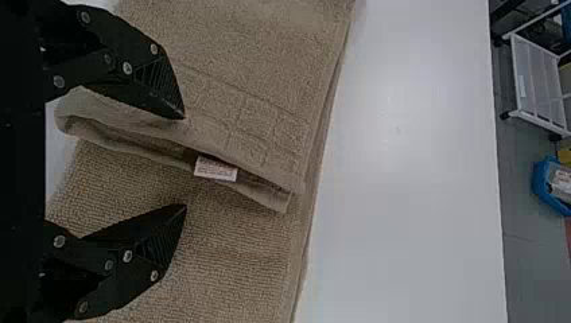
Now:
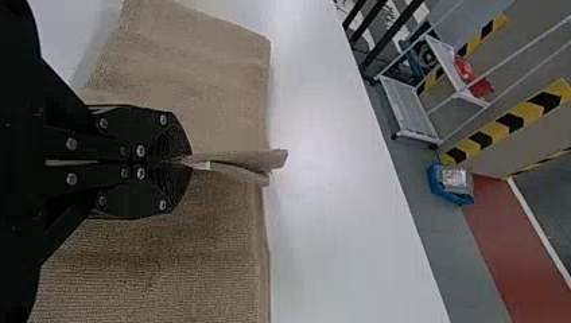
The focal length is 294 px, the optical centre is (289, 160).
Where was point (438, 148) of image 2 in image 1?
[561, 141]
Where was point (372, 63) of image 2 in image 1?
[506, 15]
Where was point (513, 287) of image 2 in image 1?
out of view
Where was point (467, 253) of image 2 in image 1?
[554, 274]
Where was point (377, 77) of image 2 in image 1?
[508, 35]
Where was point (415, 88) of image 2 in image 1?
[558, 57]
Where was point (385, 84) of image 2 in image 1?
[516, 46]
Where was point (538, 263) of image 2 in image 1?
out of view
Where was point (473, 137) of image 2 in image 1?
out of view
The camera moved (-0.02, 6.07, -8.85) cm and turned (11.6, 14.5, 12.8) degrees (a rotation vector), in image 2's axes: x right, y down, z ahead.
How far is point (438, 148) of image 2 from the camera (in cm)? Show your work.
Same point in image 1: (561, 141)
Lens distortion: small
Without the rotation = (561, 141) rotated by (-11.6, -14.5, -12.8) degrees = (443, 156)
Parallax in y = 156 - 148 = 8 px, too small to triangulate
Estimated depth ≈ 212.6 cm
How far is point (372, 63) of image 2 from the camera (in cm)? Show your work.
Same point in image 1: (506, 15)
Lens distortion: small
Without the rotation = (506, 15) rotated by (-11.6, -14.5, -12.8) degrees = (373, 67)
Parallax in y = 67 - 63 = 4 px, too small to triangulate
Estimated depth ≈ 237.1 cm
